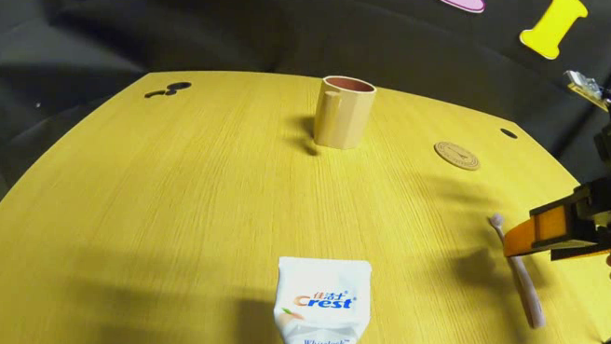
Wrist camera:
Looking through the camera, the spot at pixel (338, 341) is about 0.10 m away.
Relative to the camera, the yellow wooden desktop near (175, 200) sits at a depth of 0.30 m.
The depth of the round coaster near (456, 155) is 0.50 m.
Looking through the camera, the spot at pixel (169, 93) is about 0.56 m away.
